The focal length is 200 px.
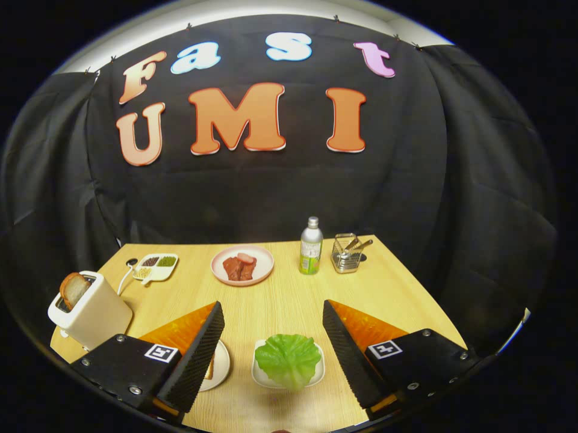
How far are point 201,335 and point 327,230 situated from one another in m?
0.783

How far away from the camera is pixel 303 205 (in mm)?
788

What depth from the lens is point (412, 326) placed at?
13.50 inches

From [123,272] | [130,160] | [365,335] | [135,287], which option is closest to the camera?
[365,335]

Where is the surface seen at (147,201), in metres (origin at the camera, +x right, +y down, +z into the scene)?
(-0.676, -0.090, 0.770)

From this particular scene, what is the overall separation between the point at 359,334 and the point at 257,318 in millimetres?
410

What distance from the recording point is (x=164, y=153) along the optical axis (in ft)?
2.206

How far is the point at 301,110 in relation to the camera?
631 mm

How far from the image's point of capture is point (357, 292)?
0.502 metres

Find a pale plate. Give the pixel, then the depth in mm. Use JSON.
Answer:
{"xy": [220, 363], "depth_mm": 270}

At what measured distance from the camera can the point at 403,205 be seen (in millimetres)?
791

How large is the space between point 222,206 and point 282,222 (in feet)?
0.853

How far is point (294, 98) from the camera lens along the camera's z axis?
1.994ft

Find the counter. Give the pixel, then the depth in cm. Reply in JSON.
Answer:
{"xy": [291, 294], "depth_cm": 50.6}

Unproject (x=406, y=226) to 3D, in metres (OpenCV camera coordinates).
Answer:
(0.566, 0.048, 0.827)

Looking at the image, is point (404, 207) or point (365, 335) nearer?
point (365, 335)

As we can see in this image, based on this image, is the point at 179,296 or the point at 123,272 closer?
the point at 179,296

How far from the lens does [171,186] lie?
74.0 cm

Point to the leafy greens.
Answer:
(289, 359)

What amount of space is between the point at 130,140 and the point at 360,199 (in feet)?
3.523

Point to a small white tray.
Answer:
[261, 374]
